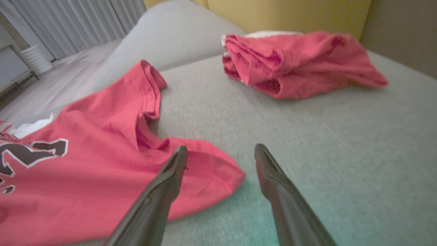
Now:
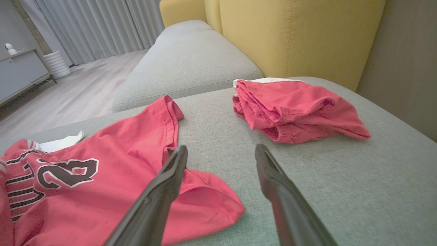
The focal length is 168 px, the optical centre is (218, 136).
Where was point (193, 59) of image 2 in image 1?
[177, 32]
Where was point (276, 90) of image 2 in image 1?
[272, 43]
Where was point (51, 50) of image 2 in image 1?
[28, 45]
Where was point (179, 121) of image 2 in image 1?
[161, 90]
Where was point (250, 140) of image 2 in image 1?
[246, 100]
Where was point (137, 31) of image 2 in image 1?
[118, 17]
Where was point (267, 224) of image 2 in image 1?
hidden
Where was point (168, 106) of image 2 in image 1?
[146, 72]
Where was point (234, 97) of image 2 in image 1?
[224, 58]
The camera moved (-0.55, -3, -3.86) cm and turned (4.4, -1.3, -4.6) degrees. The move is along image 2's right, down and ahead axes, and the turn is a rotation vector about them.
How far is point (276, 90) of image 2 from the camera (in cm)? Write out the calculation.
Match in image 1: (272, 43)
Lens distortion: small
With the camera's turn undone = (272, 43) rotated by (-4.4, 1.3, 4.6) degrees = (281, 63)
Parallax in y = 63 − 90 = -27 px
Pixels from centre = 63 − 136 = -73 px
Depth = (focal length × move down − pixels from centre × move ahead) ÷ parallax = (168 × (-3) − (-73) × (-3.86)) ÷ (-27) = (-504 − 281.78) ÷ (-27) = -785.78 ÷ (-27) = 29.1 cm
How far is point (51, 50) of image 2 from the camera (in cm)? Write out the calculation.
Match in image 1: (28, 45)
Lens distortion: too large to triangulate
Depth by eye ≈ 248.1 cm
